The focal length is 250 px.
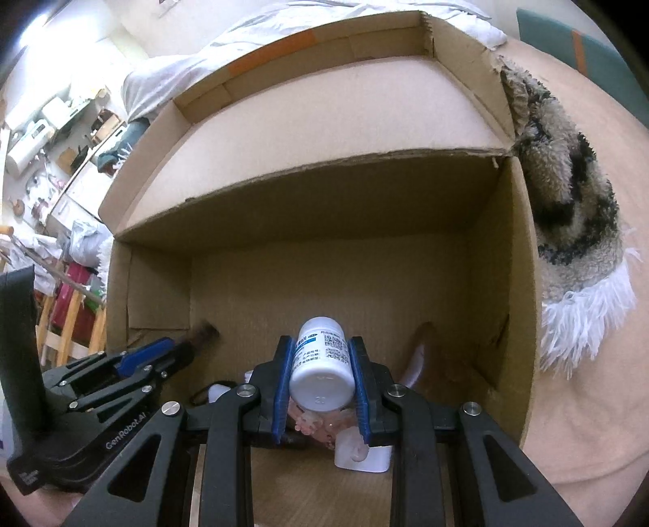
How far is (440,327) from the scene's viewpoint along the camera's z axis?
159 millimetres

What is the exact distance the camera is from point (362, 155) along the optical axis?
86 mm

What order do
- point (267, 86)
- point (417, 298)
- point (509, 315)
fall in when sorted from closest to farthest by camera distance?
point (509, 315) < point (417, 298) < point (267, 86)

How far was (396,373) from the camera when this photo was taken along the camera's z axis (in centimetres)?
16.6

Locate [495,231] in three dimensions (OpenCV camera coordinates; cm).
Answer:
(8.2, -2.4, 9.7)

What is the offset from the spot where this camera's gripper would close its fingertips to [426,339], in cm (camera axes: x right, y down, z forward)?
(6.9, 0.4, 2.8)

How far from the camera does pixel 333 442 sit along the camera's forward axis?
6.54 inches

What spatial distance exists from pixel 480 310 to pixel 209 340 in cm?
23.8

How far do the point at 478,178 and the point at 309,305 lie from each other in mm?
150

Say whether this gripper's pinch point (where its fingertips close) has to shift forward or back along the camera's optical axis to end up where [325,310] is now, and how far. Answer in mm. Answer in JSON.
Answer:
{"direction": "forward", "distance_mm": 63}

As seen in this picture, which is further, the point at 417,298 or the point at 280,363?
the point at 417,298

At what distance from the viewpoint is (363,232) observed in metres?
0.173

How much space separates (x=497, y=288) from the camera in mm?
100

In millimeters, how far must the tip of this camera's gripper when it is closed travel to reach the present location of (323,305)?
67

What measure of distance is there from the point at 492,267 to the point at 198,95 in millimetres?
323

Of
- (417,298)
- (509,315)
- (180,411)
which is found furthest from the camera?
(417,298)

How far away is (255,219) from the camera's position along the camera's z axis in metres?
0.149

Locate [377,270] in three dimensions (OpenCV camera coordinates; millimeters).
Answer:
(40, -8, 181)

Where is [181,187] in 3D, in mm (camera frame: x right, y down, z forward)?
(-90, -60, 133)

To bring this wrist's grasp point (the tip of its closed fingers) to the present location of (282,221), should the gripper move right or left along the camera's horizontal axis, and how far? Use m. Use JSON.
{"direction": "left", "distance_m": 0.027}

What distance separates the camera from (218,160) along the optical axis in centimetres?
12.9

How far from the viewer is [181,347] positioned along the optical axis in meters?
0.167

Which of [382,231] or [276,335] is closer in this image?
[382,231]

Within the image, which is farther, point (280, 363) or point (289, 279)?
point (289, 279)

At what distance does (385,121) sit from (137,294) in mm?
237

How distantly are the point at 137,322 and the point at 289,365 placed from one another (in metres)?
0.182

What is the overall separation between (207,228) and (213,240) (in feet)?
0.101
